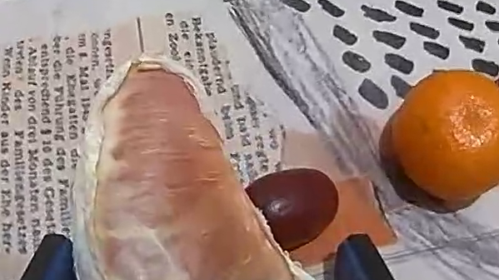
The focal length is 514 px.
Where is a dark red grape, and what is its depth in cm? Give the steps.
Pixel: (294, 203)
Endpoints: (280, 170), (319, 235)
Size in pixels = √((319 - 280)² + (235 - 170)²) = 76 px
Real size ≈ 1.9 cm
Depth = focal length × real size / size in pixels = 514 × 1.9 / 76 = 12.8 cm
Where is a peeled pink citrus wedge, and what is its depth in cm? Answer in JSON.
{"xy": [184, 209], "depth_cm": 10.4}
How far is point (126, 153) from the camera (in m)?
0.109
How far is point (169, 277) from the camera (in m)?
0.096
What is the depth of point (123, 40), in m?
0.153
